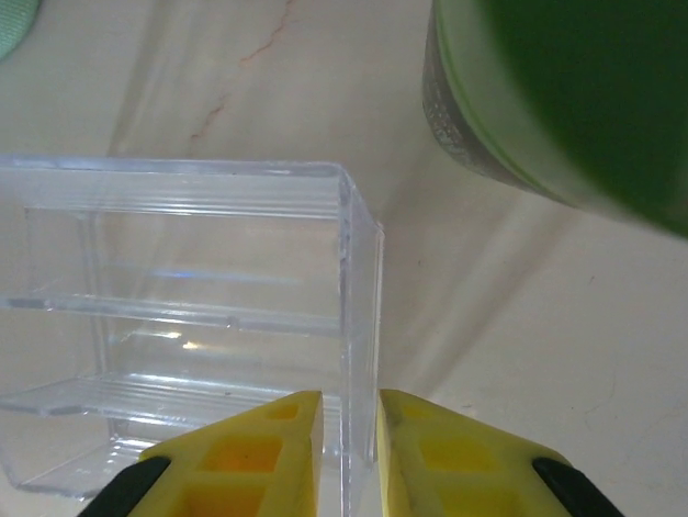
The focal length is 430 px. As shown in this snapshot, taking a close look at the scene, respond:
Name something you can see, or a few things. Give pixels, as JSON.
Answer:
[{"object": "clear plastic box", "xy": [193, 279]}]

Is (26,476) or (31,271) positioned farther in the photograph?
(26,476)

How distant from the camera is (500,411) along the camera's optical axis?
5.78 inches

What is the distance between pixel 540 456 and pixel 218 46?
0.442ft

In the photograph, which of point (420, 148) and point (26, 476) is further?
point (26, 476)

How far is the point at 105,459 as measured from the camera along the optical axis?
0.600 ft

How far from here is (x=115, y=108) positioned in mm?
141

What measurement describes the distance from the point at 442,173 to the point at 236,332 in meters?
0.09

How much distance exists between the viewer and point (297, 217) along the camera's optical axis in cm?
14.3

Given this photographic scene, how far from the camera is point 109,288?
16.4 cm

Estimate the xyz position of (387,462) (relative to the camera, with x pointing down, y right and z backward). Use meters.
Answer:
(0.036, 0.008, -0.075)

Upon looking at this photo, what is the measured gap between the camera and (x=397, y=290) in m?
0.14

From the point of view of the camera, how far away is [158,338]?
0.17 m

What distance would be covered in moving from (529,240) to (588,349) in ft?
0.14

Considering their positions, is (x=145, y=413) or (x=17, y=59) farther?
(x=145, y=413)

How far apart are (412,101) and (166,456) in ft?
0.36

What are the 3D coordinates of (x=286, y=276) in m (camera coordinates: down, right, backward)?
(0.006, -0.020, -0.149)

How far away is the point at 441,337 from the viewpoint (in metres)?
0.14
